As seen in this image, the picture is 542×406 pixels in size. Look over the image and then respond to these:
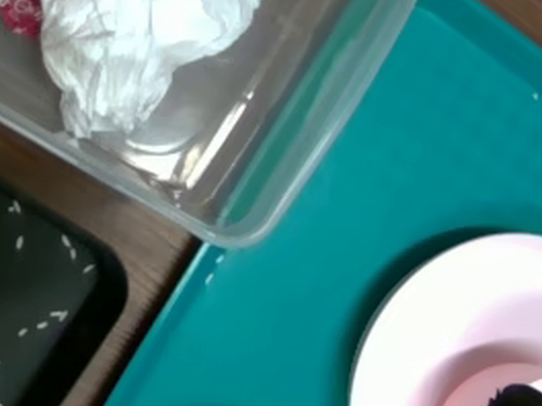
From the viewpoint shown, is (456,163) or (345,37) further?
(456,163)

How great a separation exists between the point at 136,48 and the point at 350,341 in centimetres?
20.5

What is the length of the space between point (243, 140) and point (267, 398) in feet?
0.472

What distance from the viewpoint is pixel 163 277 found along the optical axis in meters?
0.352

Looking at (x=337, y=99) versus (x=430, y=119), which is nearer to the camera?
(x=337, y=99)

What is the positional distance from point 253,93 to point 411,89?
94 mm

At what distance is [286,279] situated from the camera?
0.374m

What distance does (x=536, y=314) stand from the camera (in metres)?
0.420

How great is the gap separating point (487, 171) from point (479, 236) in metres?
0.039

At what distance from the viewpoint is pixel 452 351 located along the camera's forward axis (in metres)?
0.405

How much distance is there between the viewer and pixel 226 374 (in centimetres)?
36.8

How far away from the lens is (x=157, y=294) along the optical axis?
0.352 m

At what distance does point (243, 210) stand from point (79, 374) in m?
0.121

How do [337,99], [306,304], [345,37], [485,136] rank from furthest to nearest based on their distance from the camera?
[485,136] > [306,304] > [345,37] > [337,99]

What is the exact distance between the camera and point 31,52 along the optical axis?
313 millimetres

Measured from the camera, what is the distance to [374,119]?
0.383 metres

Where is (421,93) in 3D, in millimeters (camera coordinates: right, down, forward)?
(83, -62, 391)

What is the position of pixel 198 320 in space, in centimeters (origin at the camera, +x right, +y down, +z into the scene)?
(-4.0, 6.3, 36.0)

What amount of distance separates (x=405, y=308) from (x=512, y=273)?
6.9 centimetres

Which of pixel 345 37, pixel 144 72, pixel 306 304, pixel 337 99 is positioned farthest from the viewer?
pixel 306 304

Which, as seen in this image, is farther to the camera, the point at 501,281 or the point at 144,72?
the point at 501,281

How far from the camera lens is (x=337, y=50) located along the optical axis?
0.347 m

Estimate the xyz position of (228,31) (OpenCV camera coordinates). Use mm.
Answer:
(-21, -82, 315)
